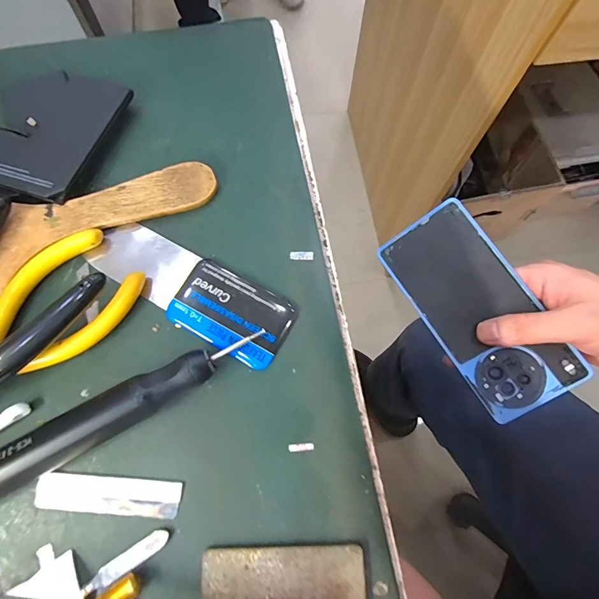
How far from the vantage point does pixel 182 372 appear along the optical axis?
14.8 cm

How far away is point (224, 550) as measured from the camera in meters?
0.138

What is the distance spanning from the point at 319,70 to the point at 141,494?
140.6 centimetres

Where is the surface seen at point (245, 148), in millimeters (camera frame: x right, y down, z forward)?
(-29, -81, 195)

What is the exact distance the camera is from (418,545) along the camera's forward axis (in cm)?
74.6

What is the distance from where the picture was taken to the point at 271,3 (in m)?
1.251

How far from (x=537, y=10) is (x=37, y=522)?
57.3cm

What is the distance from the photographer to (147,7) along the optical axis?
1.544m

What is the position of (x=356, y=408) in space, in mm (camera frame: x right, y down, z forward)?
(25, 48, 158)

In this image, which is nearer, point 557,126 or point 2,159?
point 2,159

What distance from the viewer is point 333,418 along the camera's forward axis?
0.156 metres

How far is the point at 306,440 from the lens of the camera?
15.3 centimetres

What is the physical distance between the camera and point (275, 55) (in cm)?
22.2

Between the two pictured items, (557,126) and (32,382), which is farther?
(557,126)

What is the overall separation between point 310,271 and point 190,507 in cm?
11.3

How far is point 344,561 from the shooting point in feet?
0.448

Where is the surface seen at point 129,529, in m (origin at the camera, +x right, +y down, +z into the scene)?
(-0.067, 0.090, 0.142)

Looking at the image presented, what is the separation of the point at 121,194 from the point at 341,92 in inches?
47.24

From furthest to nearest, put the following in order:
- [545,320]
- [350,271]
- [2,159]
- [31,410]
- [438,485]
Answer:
1. [350,271]
2. [438,485]
3. [545,320]
4. [2,159]
5. [31,410]

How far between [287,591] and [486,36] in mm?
591

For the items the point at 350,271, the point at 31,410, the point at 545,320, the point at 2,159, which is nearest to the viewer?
the point at 31,410

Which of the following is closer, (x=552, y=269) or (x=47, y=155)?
(x=47, y=155)

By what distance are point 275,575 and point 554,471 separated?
386 millimetres
